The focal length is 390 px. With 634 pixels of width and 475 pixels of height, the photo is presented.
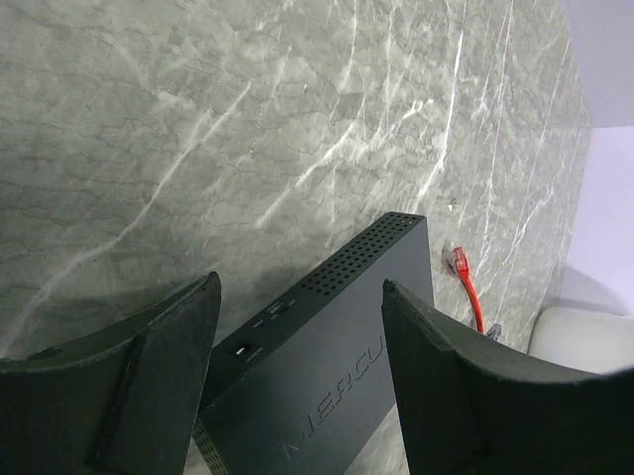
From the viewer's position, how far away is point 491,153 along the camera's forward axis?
363 millimetres

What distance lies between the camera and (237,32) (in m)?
0.14

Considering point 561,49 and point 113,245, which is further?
point 561,49

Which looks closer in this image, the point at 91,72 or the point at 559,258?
the point at 91,72

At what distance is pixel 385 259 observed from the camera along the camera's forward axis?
198 mm

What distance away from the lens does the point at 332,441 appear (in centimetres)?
18.4

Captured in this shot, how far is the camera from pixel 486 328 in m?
0.43

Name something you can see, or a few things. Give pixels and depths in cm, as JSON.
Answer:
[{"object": "switch", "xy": [327, 376], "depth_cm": 17.4}, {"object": "red plug", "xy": [461, 261], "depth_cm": 30.1}]

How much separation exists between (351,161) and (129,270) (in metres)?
0.12

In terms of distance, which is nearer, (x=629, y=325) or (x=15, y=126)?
(x=15, y=126)

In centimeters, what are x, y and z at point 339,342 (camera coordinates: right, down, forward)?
(1.1, 4.7, 17.8)

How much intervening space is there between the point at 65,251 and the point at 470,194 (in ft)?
1.01

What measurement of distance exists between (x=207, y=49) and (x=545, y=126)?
0.49m

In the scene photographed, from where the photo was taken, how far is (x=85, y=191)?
115 mm

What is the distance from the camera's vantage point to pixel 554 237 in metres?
0.64

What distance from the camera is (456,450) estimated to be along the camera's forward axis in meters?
0.07

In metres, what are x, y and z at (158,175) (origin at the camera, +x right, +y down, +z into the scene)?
(-0.053, -0.022, 0.131)

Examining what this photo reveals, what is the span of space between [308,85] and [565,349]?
591 millimetres
